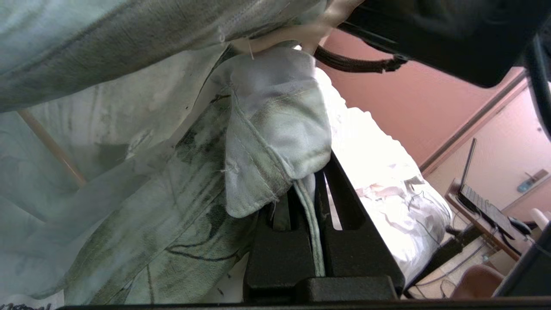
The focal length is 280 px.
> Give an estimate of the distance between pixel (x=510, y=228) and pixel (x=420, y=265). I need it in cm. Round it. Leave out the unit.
39
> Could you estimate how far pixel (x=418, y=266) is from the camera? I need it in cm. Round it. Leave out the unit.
96
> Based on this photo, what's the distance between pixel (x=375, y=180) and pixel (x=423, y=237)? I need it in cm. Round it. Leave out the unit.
27
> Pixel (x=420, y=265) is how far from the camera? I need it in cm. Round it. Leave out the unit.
97
